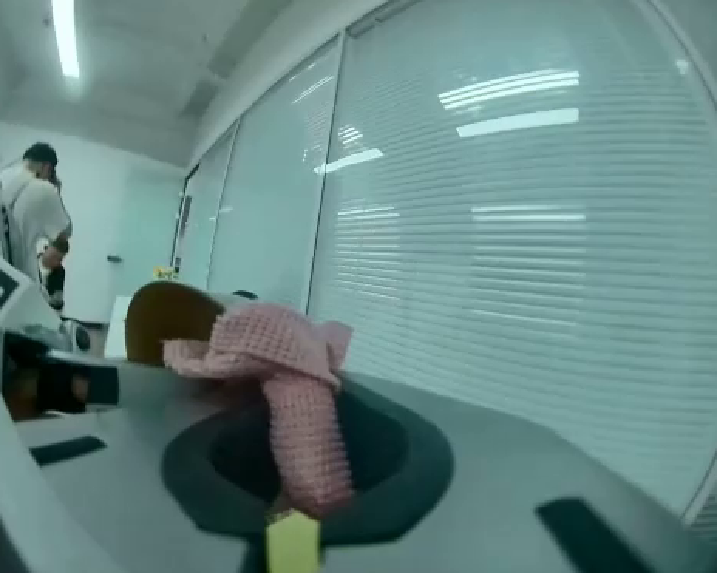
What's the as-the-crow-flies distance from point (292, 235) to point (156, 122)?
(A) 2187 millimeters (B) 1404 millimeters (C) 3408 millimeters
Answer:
C
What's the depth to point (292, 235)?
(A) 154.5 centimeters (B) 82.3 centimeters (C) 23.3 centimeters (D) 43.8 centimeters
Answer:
B
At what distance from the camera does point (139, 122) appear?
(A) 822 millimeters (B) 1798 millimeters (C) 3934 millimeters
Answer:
B
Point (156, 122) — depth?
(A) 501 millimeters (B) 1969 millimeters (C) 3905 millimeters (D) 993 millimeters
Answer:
B
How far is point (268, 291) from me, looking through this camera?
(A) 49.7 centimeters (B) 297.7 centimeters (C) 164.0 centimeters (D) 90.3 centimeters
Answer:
D
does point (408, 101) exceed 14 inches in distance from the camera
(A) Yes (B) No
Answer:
A
